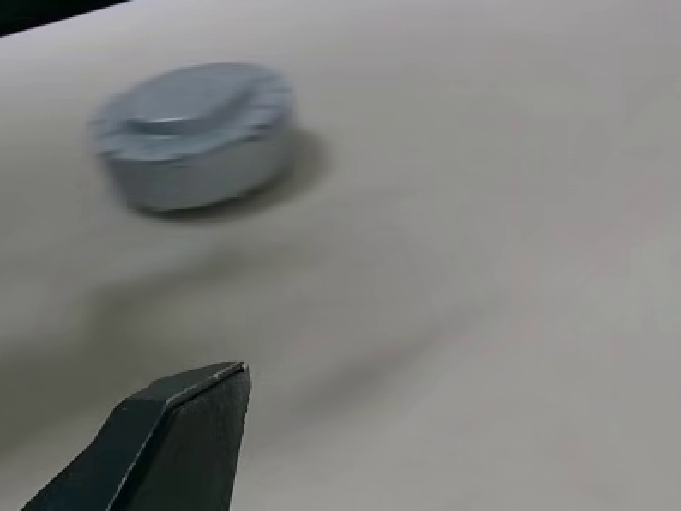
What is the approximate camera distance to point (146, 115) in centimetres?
33.9

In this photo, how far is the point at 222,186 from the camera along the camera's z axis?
32.9 cm

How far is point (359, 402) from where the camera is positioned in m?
0.22

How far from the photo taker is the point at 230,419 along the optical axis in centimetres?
9.5

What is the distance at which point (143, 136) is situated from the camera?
0.34 metres

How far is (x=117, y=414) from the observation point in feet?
0.25
